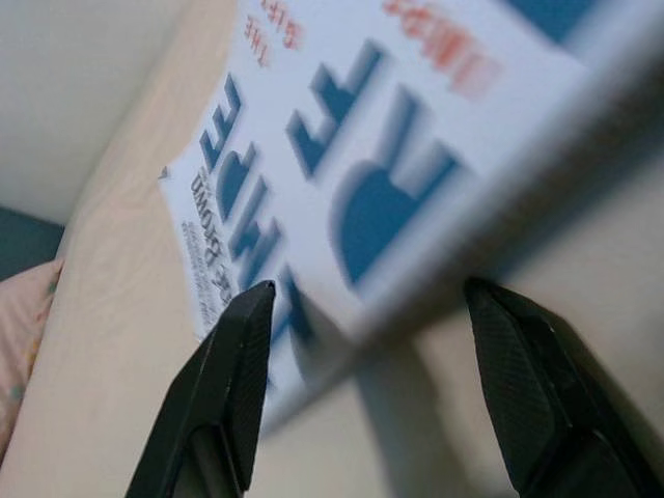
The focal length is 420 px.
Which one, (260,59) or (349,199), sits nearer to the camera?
(349,199)

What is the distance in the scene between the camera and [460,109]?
0.080m

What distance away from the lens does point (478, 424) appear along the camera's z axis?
0.093 meters

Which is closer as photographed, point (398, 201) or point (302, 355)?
point (398, 201)

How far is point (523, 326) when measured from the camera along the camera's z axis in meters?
0.078

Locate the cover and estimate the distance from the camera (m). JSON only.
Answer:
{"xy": [342, 197], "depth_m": 0.105}

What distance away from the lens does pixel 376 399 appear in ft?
0.359

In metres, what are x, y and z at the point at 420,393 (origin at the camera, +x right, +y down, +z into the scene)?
(0.021, 0.037, 0.103)

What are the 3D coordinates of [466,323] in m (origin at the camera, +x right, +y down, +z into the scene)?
(0.031, 0.019, 0.100)

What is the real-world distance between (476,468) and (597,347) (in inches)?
1.41

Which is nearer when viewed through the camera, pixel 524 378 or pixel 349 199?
pixel 524 378

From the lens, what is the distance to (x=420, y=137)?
0.088 meters

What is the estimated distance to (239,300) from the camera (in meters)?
0.094

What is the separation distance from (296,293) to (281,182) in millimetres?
37

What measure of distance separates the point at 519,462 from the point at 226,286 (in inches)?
4.35

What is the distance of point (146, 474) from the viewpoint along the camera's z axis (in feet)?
0.201

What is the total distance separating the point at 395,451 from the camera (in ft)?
0.338

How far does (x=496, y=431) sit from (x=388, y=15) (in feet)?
0.320
